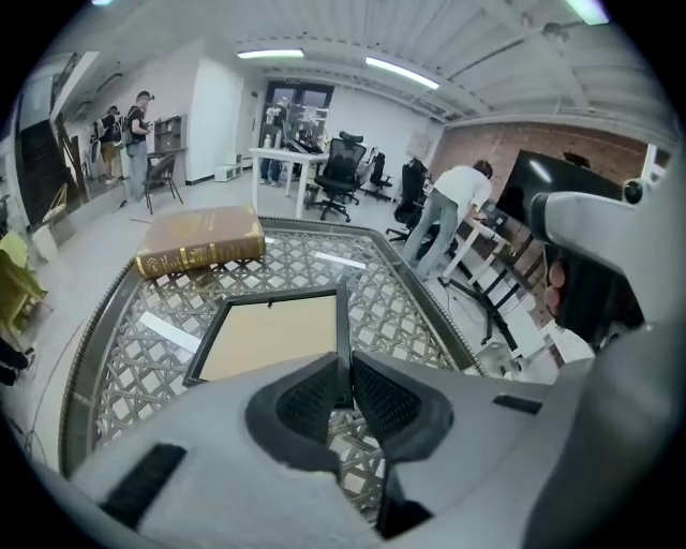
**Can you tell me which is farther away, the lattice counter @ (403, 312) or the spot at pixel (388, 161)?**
Probably the spot at pixel (388, 161).

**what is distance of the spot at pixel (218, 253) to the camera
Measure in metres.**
About 0.219 metres from the camera.

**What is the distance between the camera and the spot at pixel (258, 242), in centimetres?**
Roughly 25.3 centimetres.

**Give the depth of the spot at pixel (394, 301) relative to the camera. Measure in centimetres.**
30.2 centimetres or so.

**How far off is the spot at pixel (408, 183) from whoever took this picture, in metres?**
Roughly 1.730 metres from the viewpoint.

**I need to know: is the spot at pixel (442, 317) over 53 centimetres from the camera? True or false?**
False

